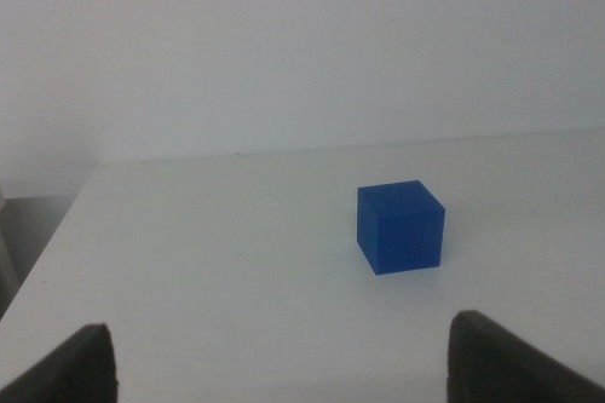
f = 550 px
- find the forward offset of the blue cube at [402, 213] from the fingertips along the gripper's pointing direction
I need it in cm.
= 26.8
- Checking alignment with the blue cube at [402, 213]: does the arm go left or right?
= right
